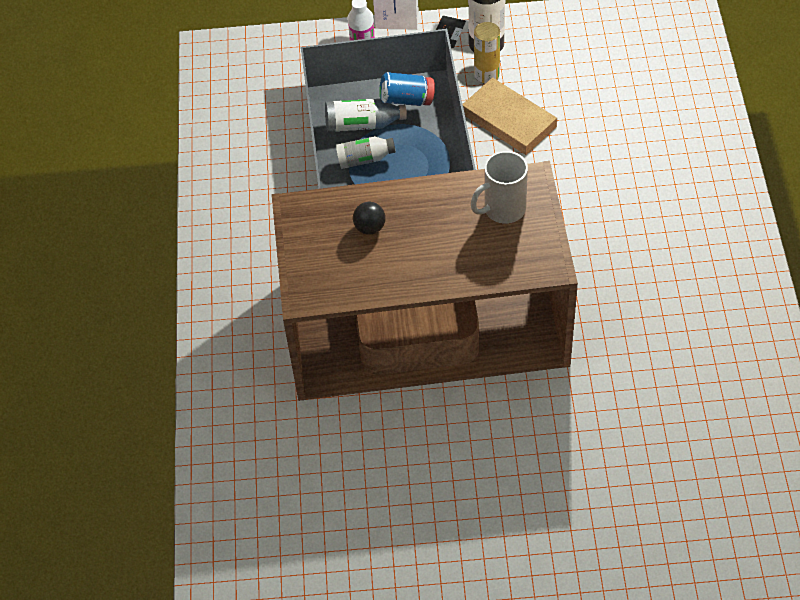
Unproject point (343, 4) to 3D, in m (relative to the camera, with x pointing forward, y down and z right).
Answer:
(4.219, -0.803, -0.154)

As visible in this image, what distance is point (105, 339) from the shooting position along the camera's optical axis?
3.629 m

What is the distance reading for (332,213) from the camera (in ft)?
8.904

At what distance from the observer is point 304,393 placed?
109.92 inches

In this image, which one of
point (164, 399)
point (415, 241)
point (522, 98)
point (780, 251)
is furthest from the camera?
point (164, 399)

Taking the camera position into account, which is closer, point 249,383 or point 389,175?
point 249,383

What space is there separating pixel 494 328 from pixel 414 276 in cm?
29.2

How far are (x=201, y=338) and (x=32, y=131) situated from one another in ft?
4.437

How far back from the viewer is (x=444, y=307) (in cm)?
289.0

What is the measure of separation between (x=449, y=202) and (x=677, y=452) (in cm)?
59.2

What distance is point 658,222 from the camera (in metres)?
3.001

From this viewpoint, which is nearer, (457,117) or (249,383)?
(249,383)

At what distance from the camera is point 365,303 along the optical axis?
2.602 metres

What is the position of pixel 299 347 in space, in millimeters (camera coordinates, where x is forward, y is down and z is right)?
(2825, 86, -183)

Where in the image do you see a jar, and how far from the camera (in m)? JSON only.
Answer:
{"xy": [406, 89], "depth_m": 3.075}

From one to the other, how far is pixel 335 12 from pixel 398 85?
3.931 ft

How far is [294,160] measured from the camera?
10.268ft

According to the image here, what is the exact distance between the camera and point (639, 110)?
3.165 metres
